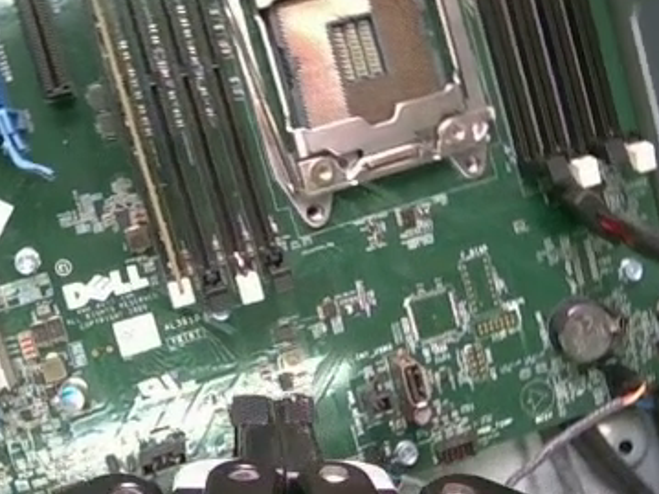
Please report the distance between the lens and pixel (632,100).
26.2 cm
Of pixel (65,10) and pixel (654,72), which one is farther from the camera?
pixel (654,72)
I want to know how far pixel (17,305) is from the camera.
21.9 cm
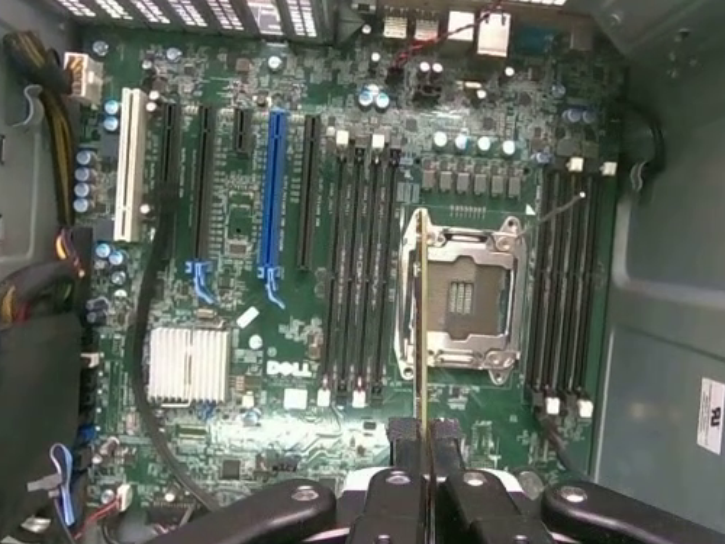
Please report the distance between the lens and pixel (77,106).
33.1 cm
I want to know how far pixel (389,183) is from the camera.
33.9 cm
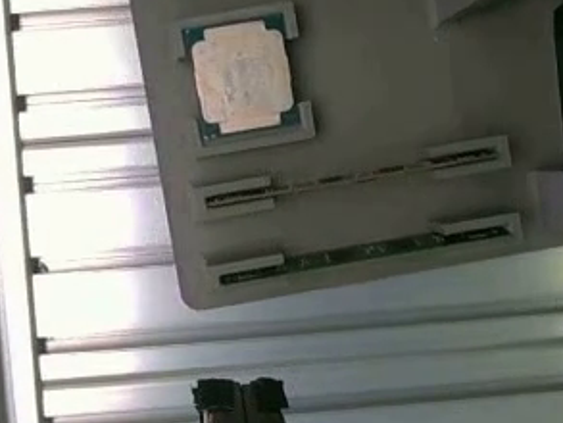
Please report the distance between the lens and pixel (540,322).
39.3 cm
I want to know how far pixel (177,114) is from the camera.
35.7 cm
